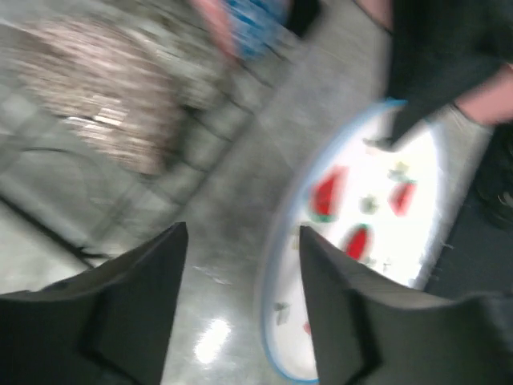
To get rid of the part of the pinkish bowl at column 95, row 88 with a single half-width crop, which side should I cut away, right or left?
Answer:
left
Does the part of the pinkish bowl at column 95, row 88 fall inside the right half of the frame?
Answer:
no
